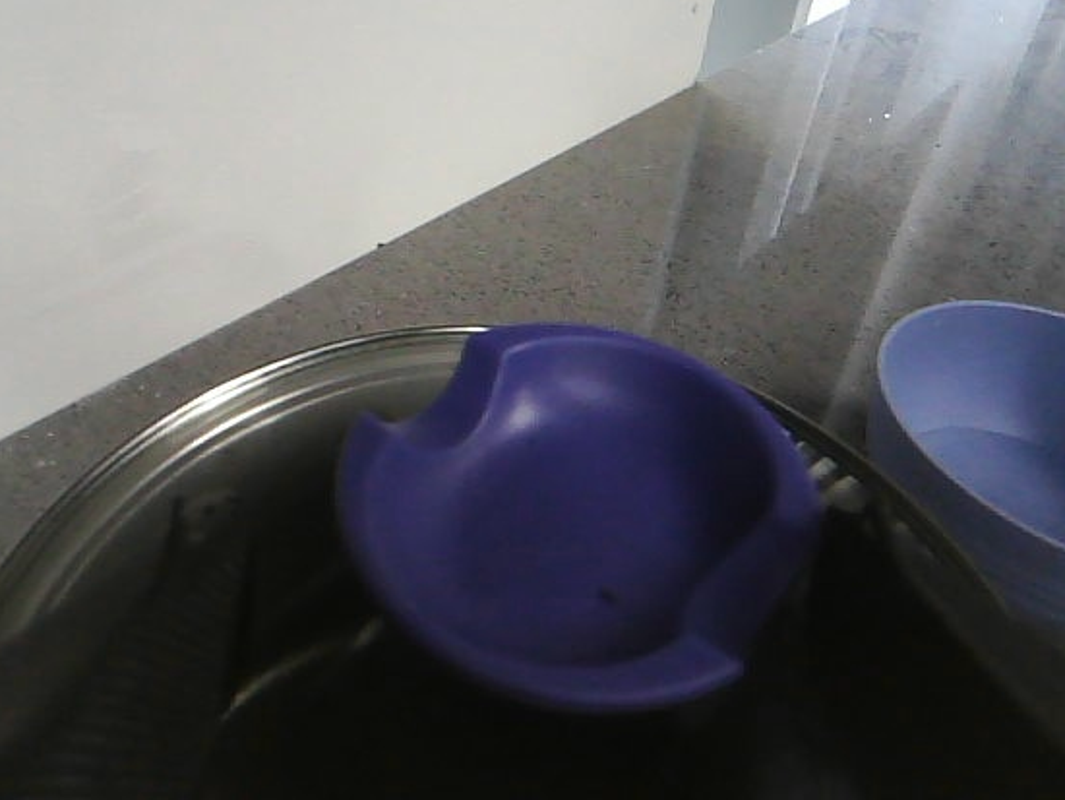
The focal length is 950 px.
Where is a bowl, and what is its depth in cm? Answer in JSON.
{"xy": [589, 523], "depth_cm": 12.8}
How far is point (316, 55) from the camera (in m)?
0.41
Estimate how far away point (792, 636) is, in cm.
15.1
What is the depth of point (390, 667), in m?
0.19
